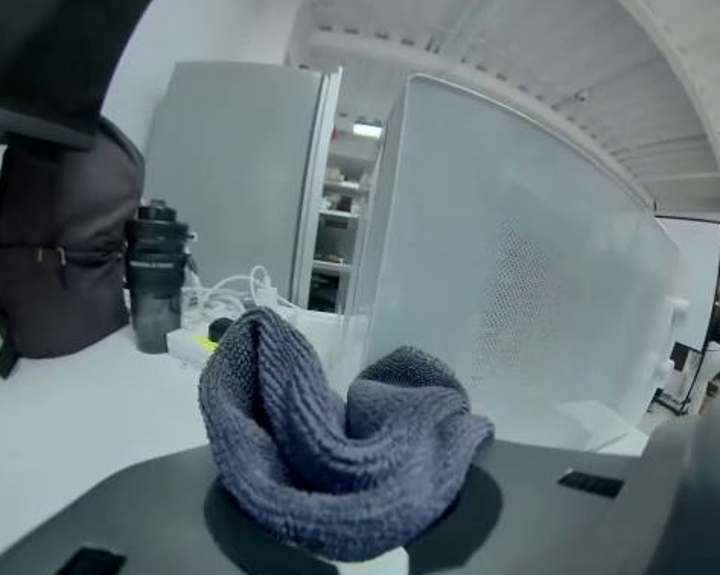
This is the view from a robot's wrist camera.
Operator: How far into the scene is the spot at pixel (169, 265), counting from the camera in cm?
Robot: 24.9 cm
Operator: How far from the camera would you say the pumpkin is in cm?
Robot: I can't spot any pumpkin.
